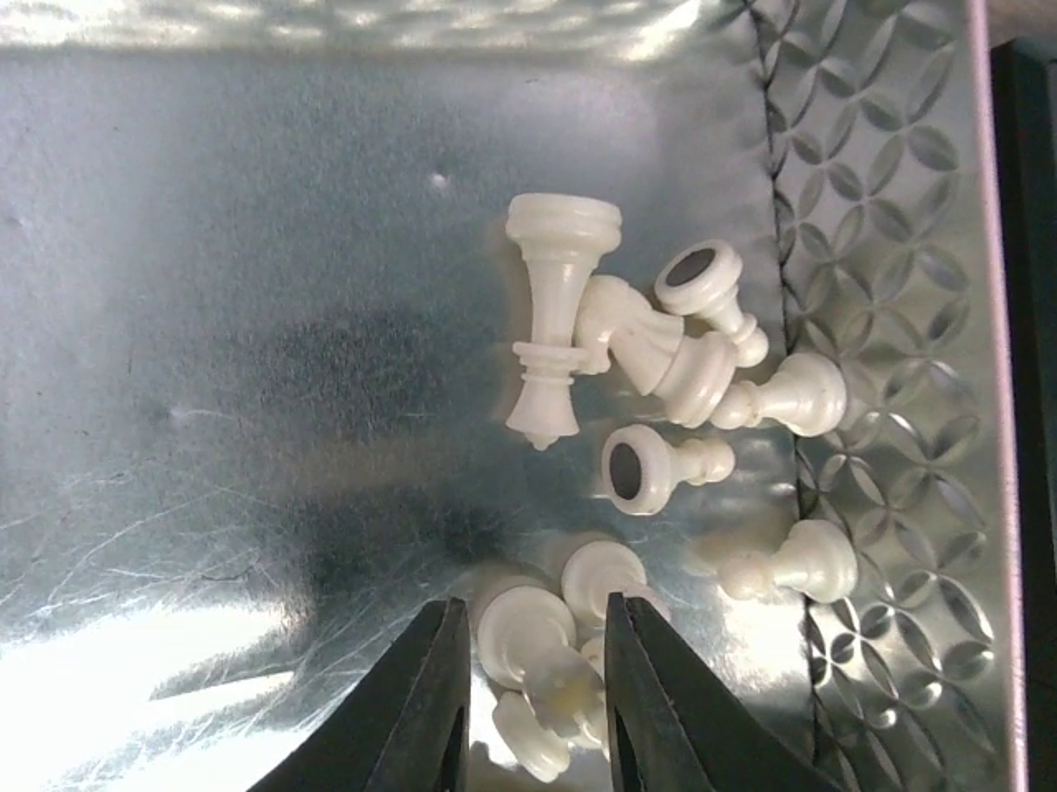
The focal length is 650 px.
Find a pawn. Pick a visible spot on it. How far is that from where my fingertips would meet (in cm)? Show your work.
Where the fingertips would meet: pixel (539, 637), depth ≈ 9.5 cm
Pawn: pixel (816, 565), depth ≈ 12.1 cm
Forward = object depth - fingertip depth = 12.1 - 9.5 = 2.6 cm
Right of the fingertips ≈ 5.2 cm
Down from the fingertips ≈ -0.4 cm
Total distance = √(forward² + right² + down²) = √(2.6² + 5.2² + (-0.4)²) = 5.8 cm
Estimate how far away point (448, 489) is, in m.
0.115
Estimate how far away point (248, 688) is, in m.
0.107
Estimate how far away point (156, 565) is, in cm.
10.3
